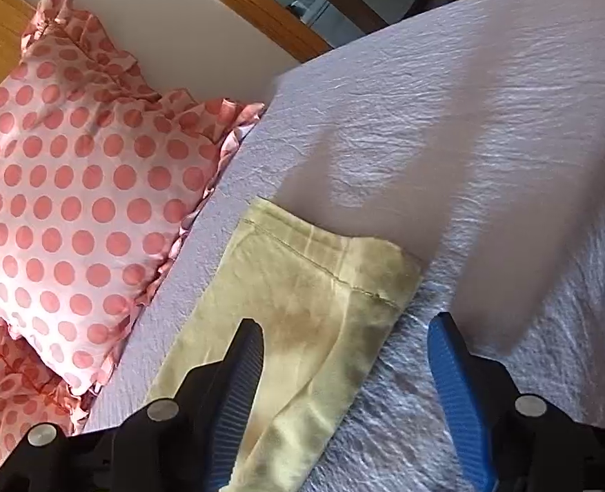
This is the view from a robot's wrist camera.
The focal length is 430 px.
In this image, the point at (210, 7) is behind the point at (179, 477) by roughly 55cm.
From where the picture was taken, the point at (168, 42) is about 61cm away.
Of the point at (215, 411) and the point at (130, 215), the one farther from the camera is the point at (130, 215).
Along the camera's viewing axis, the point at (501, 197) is 13cm out.
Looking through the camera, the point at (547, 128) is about 13cm away.
